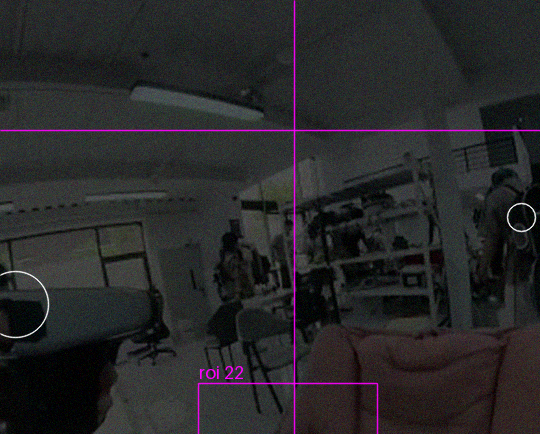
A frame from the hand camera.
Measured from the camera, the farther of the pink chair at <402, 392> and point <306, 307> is point <306, 307>.
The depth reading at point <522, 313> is 102 centimeters.
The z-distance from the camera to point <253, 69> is 267 centimeters.
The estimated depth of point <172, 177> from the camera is 437 centimeters.
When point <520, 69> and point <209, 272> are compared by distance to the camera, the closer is point <520, 69>.
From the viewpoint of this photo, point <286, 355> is 182 centimeters away.
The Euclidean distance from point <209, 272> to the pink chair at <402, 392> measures 552 centimeters.
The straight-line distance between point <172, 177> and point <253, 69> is 222 centimeters.
